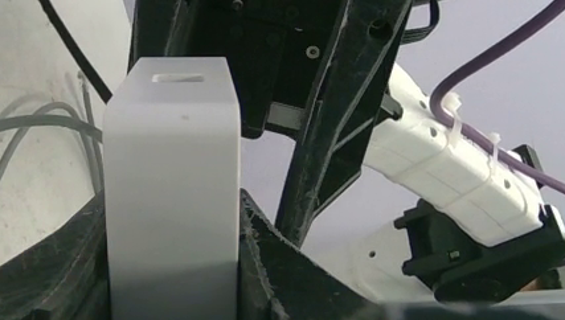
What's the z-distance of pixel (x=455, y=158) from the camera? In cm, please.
It's roughly 40.2 cm from the lens.
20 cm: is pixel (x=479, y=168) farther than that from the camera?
yep
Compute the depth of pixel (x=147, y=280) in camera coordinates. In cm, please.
The camera is 9.6 cm from pixel (x=147, y=280).
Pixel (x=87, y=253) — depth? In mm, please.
That's 93 mm.
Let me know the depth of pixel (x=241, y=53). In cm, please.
It's about 22.6 cm away.
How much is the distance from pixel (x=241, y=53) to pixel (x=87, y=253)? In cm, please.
~14.6 cm
